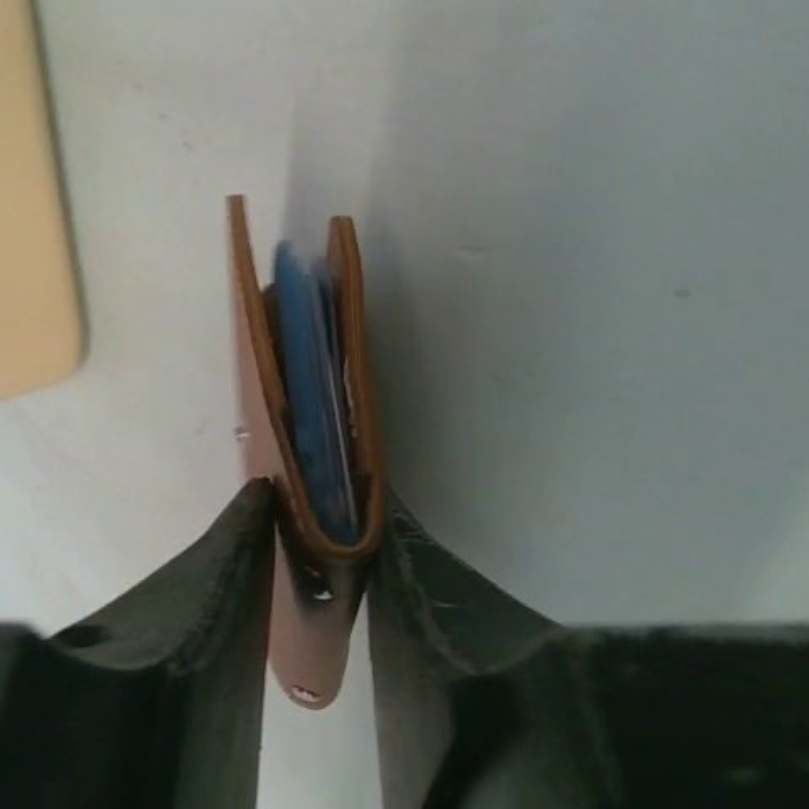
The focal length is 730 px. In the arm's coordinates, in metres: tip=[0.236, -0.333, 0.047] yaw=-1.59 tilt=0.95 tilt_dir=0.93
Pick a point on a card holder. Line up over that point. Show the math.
Card holder: pixel (321, 565)
Going straight down, the gripper lands at: (436, 442)
Offset right in the image ≈ 0.016 m, after correcting for the viewing angle (in raw pixels, the point is left of the landing spot)
Offset up in the image ≈ -0.004 m
Image right, in the arm's axes = (cos(yaw), sin(yaw)) = (cos(-1.59), sin(-1.59)) = (-0.019, -1.000)
Image up, in the arm's axes = (-sin(yaw), cos(yaw)) = (1.000, -0.019)
Move = offset right × image right + offset up × image up = 0.016 × (-0.019, -1.000) + (-0.004) × (1.000, -0.019) = (-0.004, -0.016) m
New position = tip + move = (0.236, -0.333) + (-0.004, -0.016) = (0.232, -0.349) m
Distance to move = √((-0.004)² + (-0.016)²) = 0.016 m
Lined up to begin with (within 0.02 m)? 0.016 < 0.02, so yes
